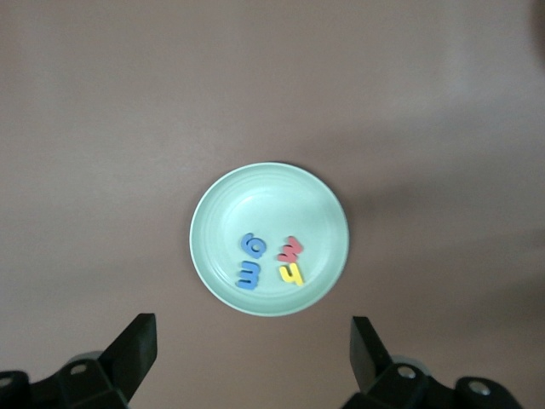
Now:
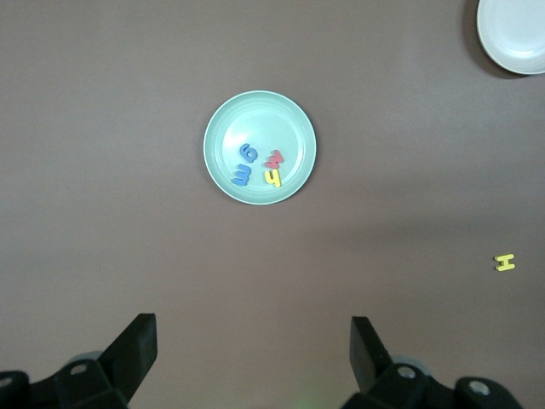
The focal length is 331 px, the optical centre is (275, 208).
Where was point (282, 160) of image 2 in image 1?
[301, 249]
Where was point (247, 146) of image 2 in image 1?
[251, 236]
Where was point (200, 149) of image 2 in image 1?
[185, 245]
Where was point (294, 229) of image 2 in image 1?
[326, 335]
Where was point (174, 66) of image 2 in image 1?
[136, 138]
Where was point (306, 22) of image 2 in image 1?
[315, 56]
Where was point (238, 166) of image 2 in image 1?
[242, 264]
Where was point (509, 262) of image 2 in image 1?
out of view
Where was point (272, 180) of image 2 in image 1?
[290, 277]
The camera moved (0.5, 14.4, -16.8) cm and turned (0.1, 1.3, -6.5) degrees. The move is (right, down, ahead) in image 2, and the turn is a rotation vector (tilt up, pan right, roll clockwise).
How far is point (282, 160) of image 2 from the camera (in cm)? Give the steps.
Match in image 1: (301, 249)
Lens distortion: small
With the camera's turn undone = (301, 249) rotated by (-0.1, -1.3, 6.5) degrees = (289, 252)
Disparity in y = 252 - 160 = 92 px
Pixels from centre = 252 - 208 = 44 px
Depth = (focal length * move down - pixels from centre * move ahead) / disparity = (331 * 14.4 - 44 * (-16.8)) / 92 = (4766.4 - (-739.2)) / 92 = 5505.6 / 92 = 59.8 cm
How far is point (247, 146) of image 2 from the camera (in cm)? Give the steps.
Match in image 1: (251, 236)
Lens distortion: small
With the camera's turn undone = (251, 236) rotated by (-0.1, -1.3, 6.5) degrees = (240, 233)
Disparity in y = 233 - 146 = 87 px
Pixels from centre = 233 - 208 = 25 px
Depth = (focal length * move down - pixels from centre * move ahead) / disparity = (331 * 14.4 - 25 * (-16.8)) / 87 = (4766.4 - (-420)) / 87 = 5186.4 / 87 = 59.6 cm
